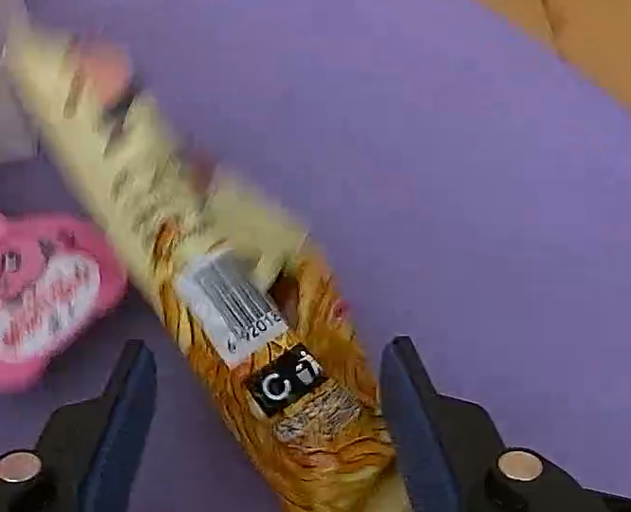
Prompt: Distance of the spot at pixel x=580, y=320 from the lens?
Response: about 161 mm

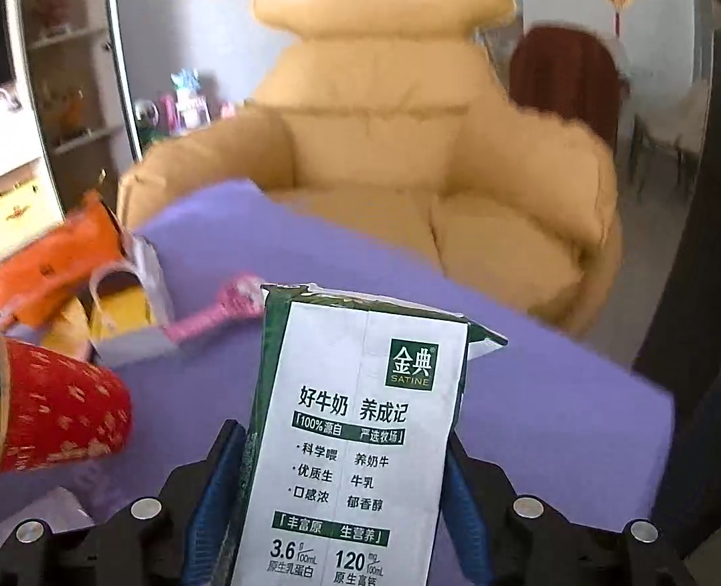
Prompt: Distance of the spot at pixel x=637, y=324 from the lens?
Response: about 1206 mm

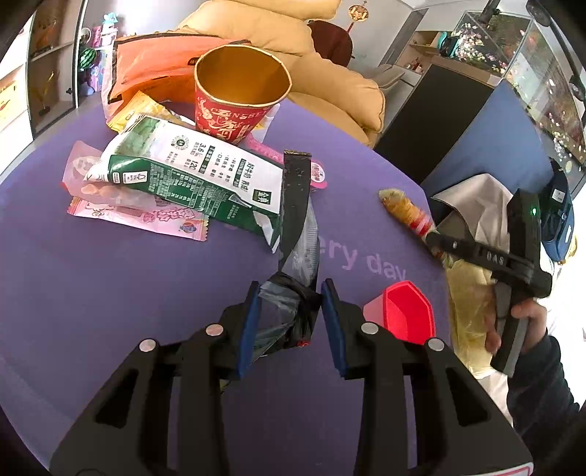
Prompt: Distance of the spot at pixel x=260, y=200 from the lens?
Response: about 164 mm

